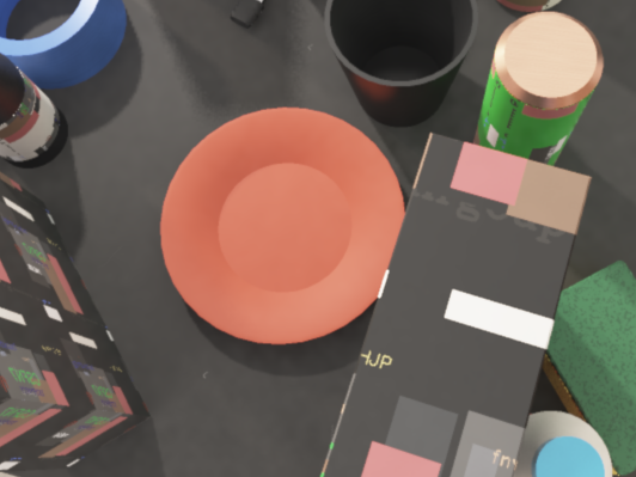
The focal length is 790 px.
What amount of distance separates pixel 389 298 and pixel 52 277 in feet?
0.799

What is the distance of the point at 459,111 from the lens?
0.519m

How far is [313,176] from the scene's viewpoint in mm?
513

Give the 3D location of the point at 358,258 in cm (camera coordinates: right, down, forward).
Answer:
(2.5, 1.3, 49.0)

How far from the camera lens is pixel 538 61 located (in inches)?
14.89

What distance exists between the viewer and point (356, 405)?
0.276 metres

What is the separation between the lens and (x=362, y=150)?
0.503 meters

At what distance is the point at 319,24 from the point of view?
54.6cm

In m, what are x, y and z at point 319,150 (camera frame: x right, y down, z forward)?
(0.001, -0.058, 0.511)

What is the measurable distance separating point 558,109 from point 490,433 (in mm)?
179

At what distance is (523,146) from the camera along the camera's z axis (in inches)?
16.75

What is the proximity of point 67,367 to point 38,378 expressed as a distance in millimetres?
42

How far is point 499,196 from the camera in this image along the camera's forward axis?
0.952 feet

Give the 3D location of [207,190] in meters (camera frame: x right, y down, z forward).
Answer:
(-0.071, -0.031, 0.511)

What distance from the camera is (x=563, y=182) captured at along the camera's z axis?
0.289 metres
